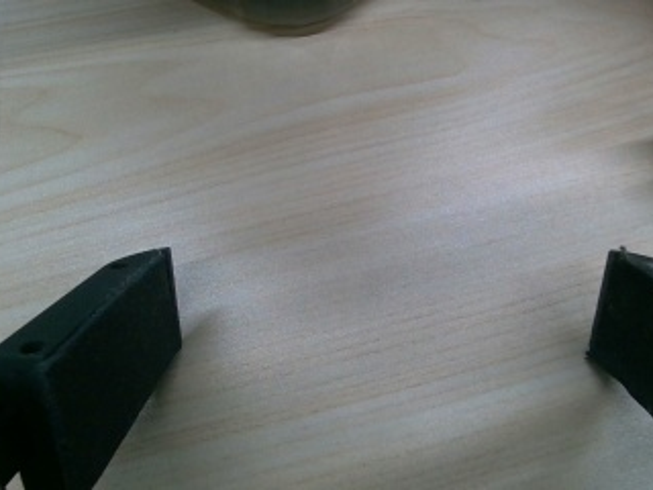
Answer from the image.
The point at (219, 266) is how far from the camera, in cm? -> 11.1 centimeters.
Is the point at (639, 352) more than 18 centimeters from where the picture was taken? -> No.
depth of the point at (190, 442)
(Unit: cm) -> 9.3 centimeters.
